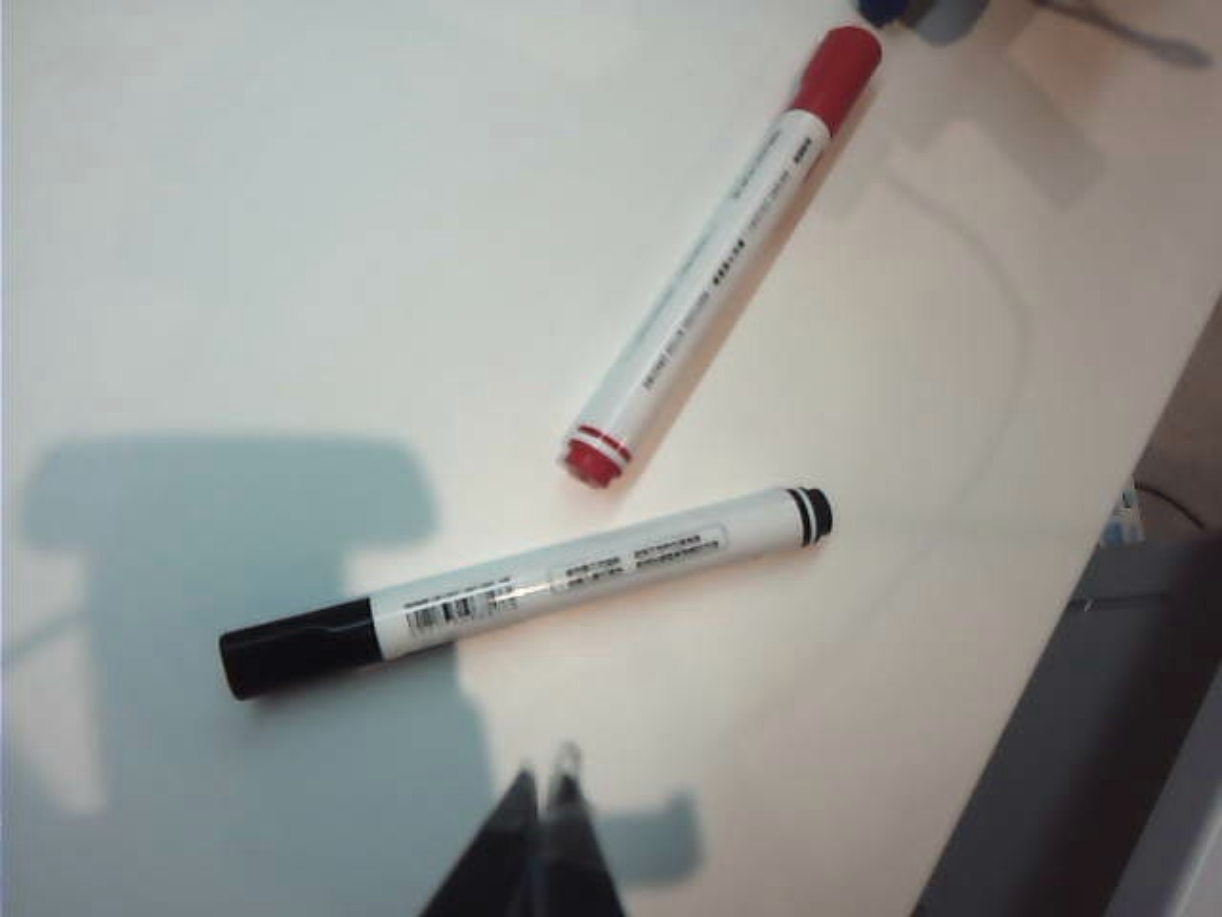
The estimated width of the black cap near (264, 658) is 0.013 m.
The z-distance from the camera to the marker near (608, 428) is 0.207 m.
